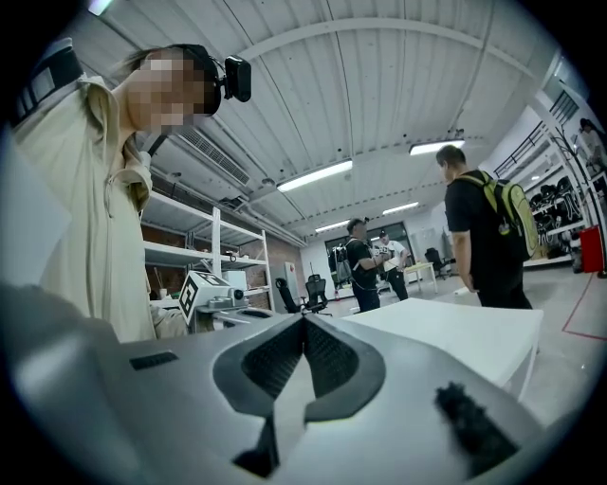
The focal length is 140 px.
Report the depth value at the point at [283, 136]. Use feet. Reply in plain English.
The point at [283, 136] sits about 5.6 ft away.
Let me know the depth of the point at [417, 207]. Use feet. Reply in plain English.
I'd say 14.4 ft.
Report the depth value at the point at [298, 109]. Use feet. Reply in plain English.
I'd estimate 4.4 ft.
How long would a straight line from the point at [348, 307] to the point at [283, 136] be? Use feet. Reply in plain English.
My estimate is 13.9 ft.
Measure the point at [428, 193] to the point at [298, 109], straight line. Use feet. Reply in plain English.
The distance is about 15.5 ft.
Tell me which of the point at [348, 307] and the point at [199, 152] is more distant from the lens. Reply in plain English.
I think the point at [348, 307].
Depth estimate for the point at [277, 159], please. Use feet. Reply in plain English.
The depth is 6.8 ft.
